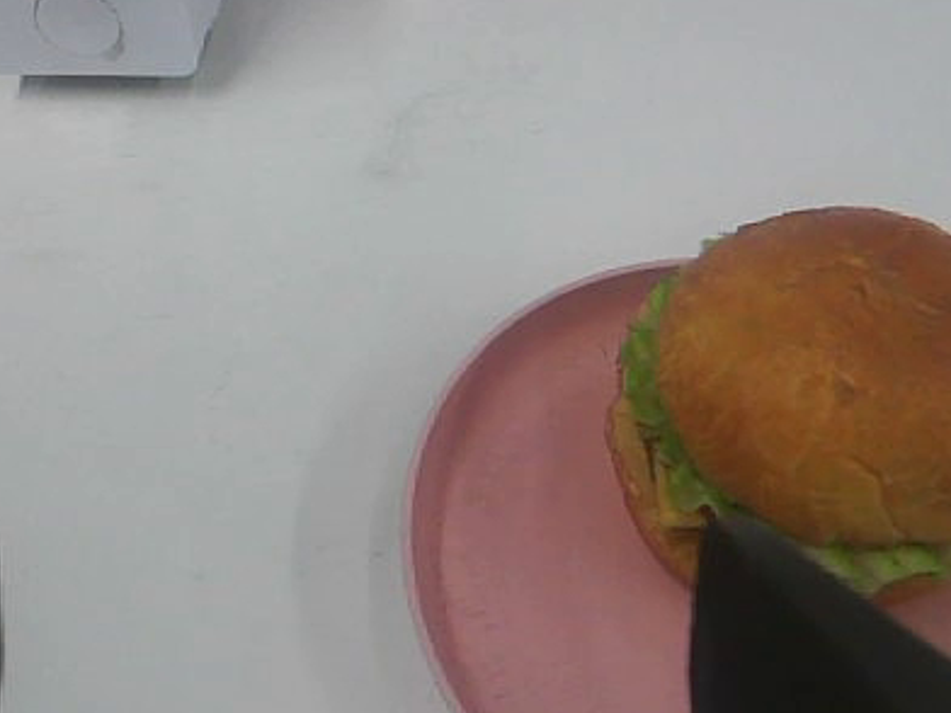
1. Where does the pink plate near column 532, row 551 sit laterally compared with the fingertips? Round it.
6 cm right
2. what depth is the pink plate at
Round it.
Approximately 38 cm
3. If the end effector travels 34 cm straight along where it's pointed, does it stop short of the burger?
No
4. to reach the burger do the jaws go right?
Yes
